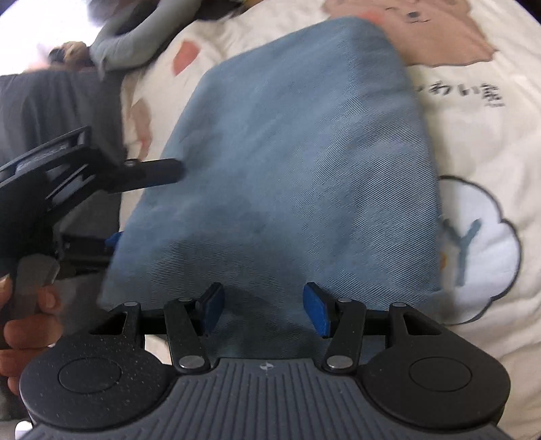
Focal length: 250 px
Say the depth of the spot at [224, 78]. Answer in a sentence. The estimated depth of the spot at [224, 78] from the camera is 234 millimeters.
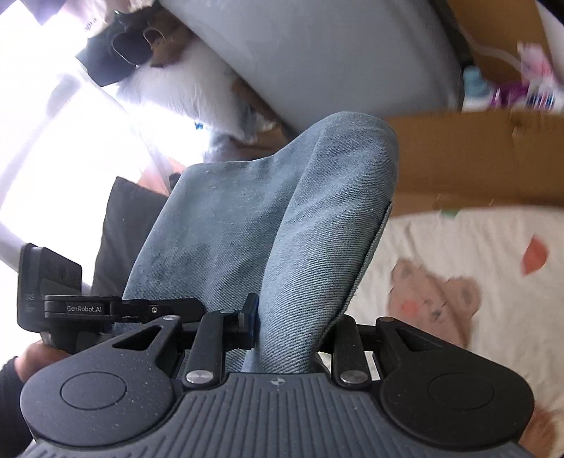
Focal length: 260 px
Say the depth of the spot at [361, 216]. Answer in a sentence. The estimated depth of the spot at [361, 216] from the camera is 99 millimeters.
